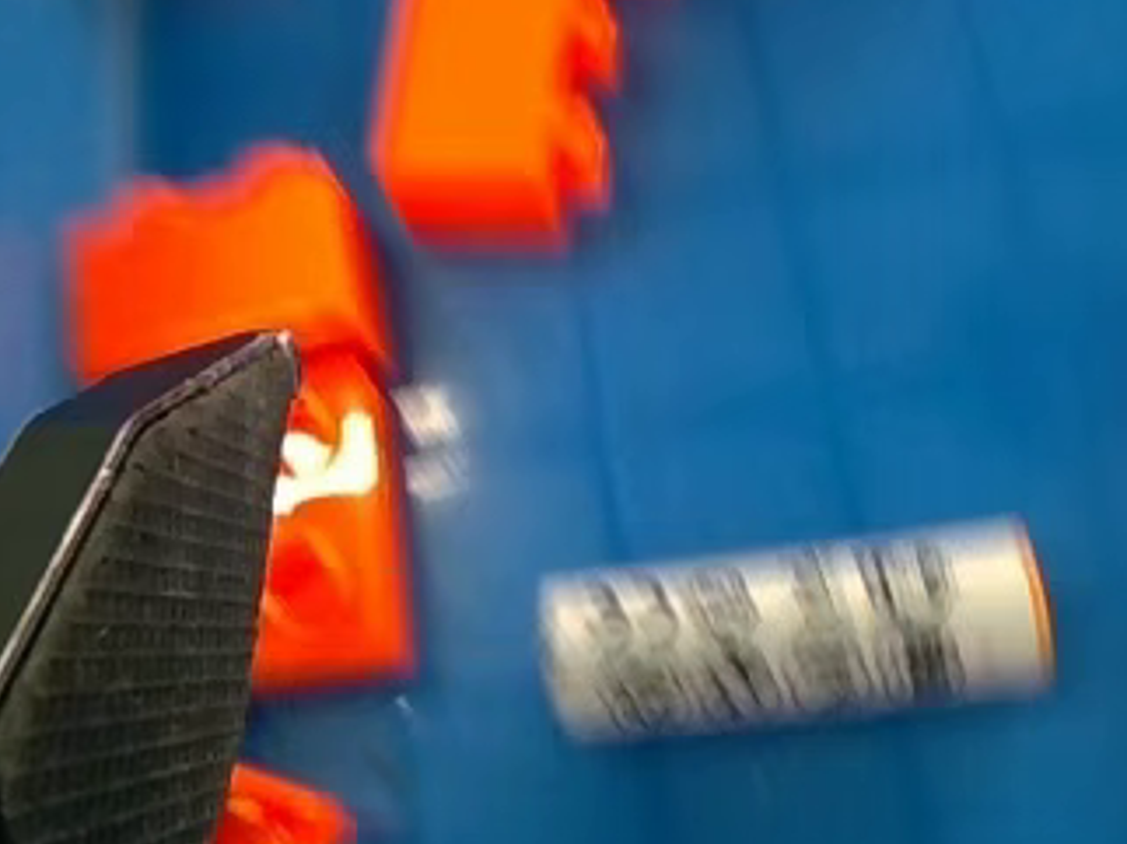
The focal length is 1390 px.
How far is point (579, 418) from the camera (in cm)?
15.3
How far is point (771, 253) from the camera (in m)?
0.16
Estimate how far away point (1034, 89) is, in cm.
16.1
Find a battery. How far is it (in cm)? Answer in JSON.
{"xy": [848, 628], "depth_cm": 12.6}
